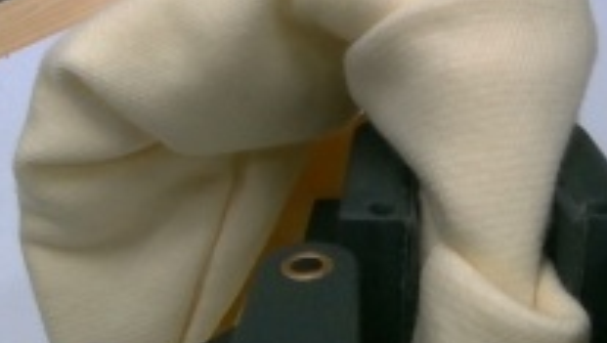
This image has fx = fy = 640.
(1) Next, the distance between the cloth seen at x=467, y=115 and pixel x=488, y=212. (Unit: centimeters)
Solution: 1.3
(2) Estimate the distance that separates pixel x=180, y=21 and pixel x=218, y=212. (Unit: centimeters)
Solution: 4.3
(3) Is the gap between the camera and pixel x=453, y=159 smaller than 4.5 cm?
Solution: No
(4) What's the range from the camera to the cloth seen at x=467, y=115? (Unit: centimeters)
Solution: 8.0
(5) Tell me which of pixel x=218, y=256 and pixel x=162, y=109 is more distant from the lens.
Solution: pixel x=218, y=256
